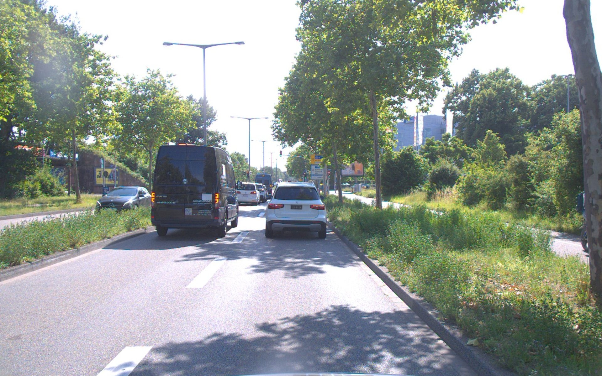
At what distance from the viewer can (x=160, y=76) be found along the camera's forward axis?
172ft

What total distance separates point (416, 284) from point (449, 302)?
136 cm

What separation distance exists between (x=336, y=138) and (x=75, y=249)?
972 inches

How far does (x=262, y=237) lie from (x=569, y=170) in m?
10.7

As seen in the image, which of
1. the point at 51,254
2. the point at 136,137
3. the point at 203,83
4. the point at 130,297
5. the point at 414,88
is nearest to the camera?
the point at 130,297

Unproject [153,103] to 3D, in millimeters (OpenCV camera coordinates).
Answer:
(-15440, -7889, 51397)

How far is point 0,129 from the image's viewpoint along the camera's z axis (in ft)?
144

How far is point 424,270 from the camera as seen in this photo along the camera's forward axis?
23.9 feet

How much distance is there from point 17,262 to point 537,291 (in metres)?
8.10

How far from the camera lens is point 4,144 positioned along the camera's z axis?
43261mm

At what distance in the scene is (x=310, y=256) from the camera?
1119cm

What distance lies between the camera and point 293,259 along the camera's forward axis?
10707mm

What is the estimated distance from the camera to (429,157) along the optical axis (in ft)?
203

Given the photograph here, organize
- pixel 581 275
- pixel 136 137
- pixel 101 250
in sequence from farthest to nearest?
pixel 136 137 > pixel 101 250 > pixel 581 275

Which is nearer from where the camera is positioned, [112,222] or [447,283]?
[447,283]

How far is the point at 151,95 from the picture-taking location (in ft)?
172

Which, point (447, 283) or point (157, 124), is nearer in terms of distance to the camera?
point (447, 283)

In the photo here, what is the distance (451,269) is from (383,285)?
1471mm

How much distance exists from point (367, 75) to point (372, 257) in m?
8.26

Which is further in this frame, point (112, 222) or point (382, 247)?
point (112, 222)

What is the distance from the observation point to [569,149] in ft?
57.0

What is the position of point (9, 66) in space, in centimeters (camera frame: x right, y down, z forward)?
(-1298, -494, 2218)

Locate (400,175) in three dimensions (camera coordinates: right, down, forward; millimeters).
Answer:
(9693, -910, 51840)
